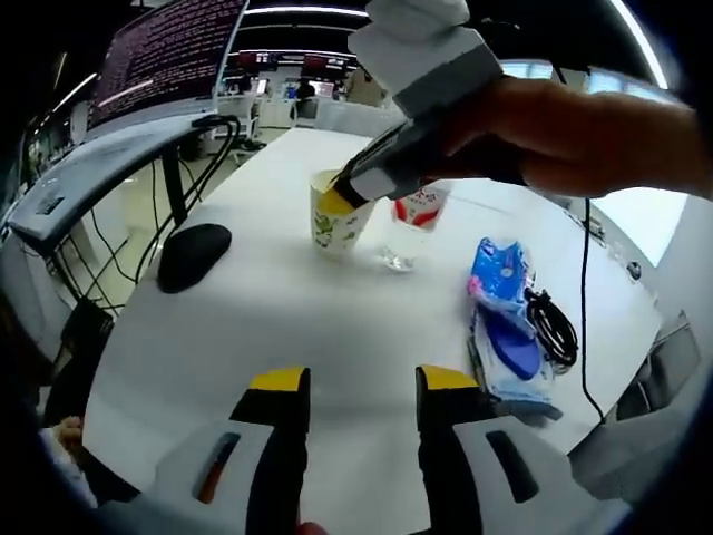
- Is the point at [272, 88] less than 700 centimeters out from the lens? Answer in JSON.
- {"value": true}
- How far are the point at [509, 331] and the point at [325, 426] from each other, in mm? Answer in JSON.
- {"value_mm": 204}
